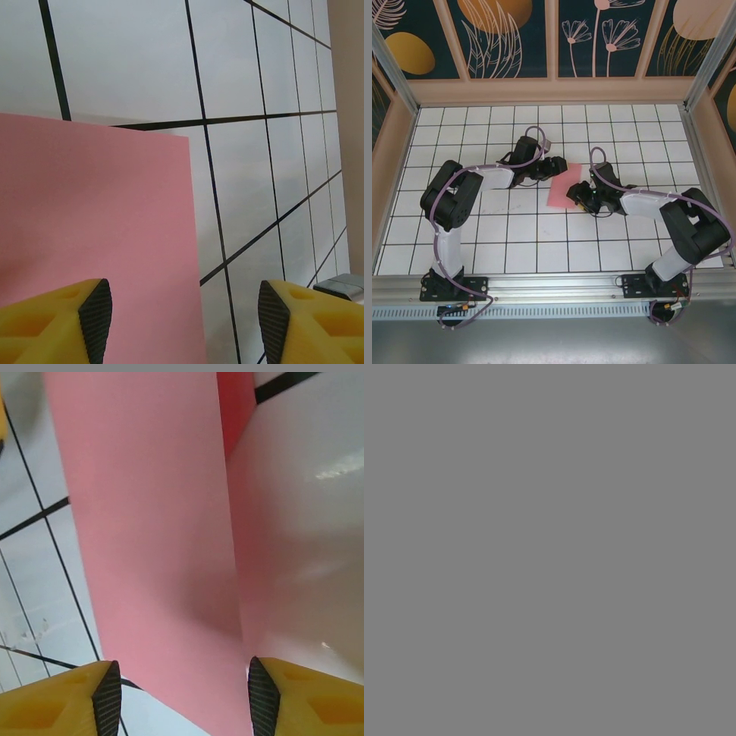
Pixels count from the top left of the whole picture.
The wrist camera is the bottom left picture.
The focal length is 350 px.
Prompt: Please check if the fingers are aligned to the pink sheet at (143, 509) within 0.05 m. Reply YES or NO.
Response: YES

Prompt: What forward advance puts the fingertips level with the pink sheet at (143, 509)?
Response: Something like 5.4 cm.

